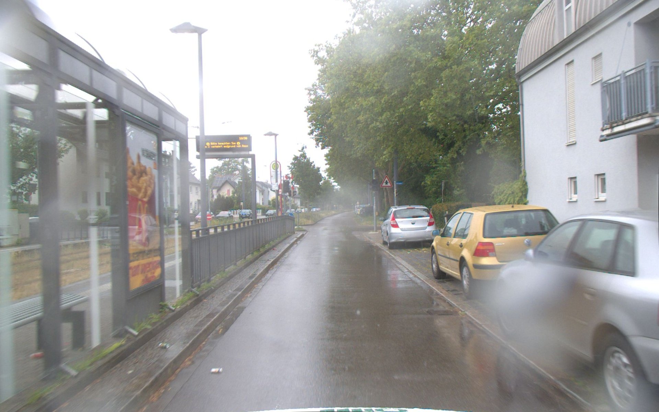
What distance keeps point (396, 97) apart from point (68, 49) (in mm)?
21808

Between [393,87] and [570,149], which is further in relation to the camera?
[393,87]

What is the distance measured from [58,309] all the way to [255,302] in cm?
516

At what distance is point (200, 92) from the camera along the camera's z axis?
33.6ft

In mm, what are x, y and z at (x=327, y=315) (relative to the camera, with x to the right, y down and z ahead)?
(-100, 1561, 8057)

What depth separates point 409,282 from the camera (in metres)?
19.4

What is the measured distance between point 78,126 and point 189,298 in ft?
8.83

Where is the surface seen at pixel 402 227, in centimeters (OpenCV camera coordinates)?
(237, 84, 1941)

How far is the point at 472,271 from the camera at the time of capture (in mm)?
8973

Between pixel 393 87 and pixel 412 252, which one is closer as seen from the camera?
pixel 412 252

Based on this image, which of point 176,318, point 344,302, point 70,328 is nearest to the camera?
point 70,328

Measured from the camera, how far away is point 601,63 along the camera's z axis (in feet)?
46.9

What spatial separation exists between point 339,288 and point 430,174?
46561 mm

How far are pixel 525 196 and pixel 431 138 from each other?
13.3 m

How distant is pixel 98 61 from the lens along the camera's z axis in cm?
502

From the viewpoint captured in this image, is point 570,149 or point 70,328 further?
point 570,149

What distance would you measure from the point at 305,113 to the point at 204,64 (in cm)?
4705

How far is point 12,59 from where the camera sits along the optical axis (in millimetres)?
3834

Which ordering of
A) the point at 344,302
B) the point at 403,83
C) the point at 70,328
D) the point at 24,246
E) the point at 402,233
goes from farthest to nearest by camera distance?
the point at 403,83, the point at 402,233, the point at 344,302, the point at 70,328, the point at 24,246

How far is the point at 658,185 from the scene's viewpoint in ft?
41.1

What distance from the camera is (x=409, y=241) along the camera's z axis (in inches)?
762

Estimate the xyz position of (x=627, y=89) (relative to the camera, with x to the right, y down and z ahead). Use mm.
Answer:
(6033, -2221, 11429)

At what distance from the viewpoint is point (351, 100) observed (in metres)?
33.2
